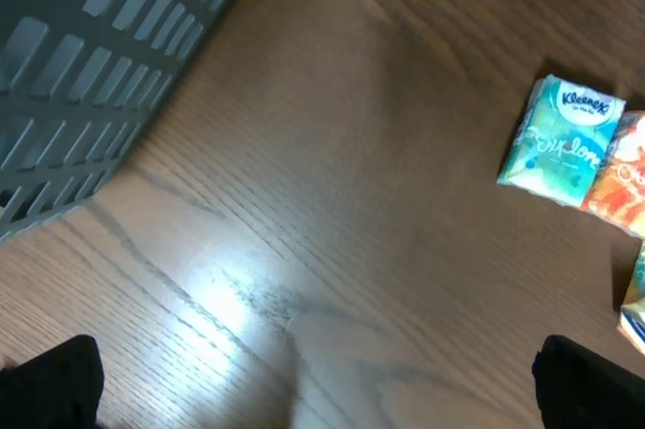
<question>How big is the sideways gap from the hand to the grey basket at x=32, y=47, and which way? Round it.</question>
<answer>Left by 4 in</answer>
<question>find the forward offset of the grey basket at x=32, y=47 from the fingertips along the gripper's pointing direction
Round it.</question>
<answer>Approximately 4 in</answer>
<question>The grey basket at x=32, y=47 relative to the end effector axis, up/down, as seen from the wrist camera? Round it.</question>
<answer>Up by 2 in</answer>
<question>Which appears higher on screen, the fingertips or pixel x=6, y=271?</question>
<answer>Pixel x=6, y=271</answer>
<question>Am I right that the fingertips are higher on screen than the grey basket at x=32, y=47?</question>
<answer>No</answer>
